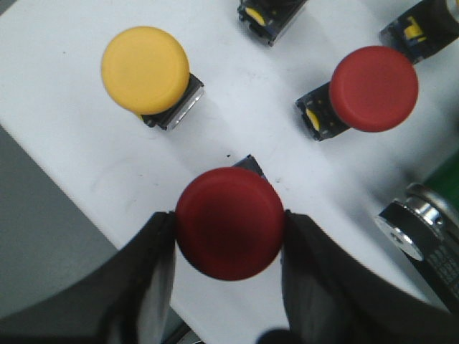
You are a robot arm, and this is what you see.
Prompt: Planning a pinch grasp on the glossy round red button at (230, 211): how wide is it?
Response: approx. 3.7 centimeters

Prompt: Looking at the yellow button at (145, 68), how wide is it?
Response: approx. 3.8 centimeters

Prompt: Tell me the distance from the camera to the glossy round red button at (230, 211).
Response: approx. 11.9 centimeters

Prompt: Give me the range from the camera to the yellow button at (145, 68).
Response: approx. 15.3 centimeters

